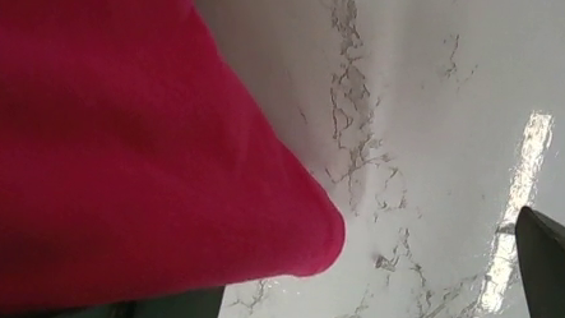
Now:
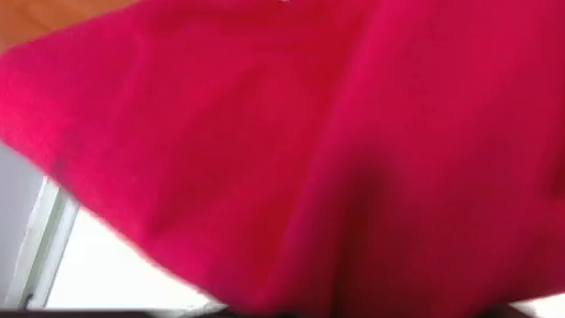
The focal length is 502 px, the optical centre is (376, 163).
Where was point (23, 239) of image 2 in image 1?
out of view
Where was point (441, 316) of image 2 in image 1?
on the gripper
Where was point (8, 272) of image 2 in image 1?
out of view
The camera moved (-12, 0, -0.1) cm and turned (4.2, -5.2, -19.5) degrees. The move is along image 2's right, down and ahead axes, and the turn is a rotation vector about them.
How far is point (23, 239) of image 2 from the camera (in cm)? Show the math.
Same point in image 1: out of view, so can't triangulate
Depth ≈ 33.0 cm
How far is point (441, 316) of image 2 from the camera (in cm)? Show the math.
Same point in image 1: it moves with the camera, so can't triangulate
Depth ≈ 7.8 cm
